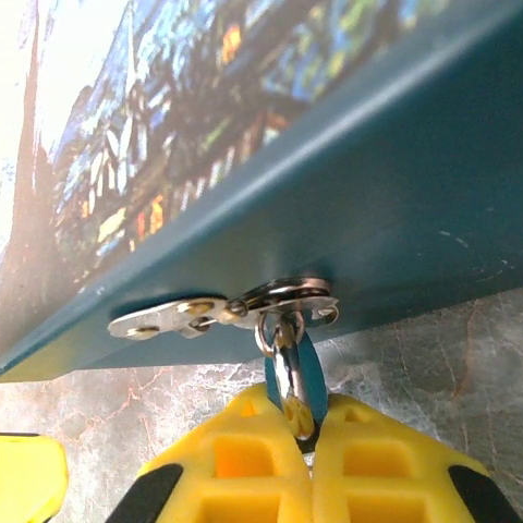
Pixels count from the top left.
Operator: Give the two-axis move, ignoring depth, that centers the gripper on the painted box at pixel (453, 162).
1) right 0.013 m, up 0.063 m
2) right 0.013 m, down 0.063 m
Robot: 1) right 0.013 m, up 0.063 m
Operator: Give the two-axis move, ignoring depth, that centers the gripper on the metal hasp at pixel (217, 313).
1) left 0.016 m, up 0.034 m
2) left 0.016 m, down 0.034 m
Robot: 1) left 0.016 m, up 0.034 m
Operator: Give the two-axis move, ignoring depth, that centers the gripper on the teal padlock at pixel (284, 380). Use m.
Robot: left 0.006 m, up 0.020 m
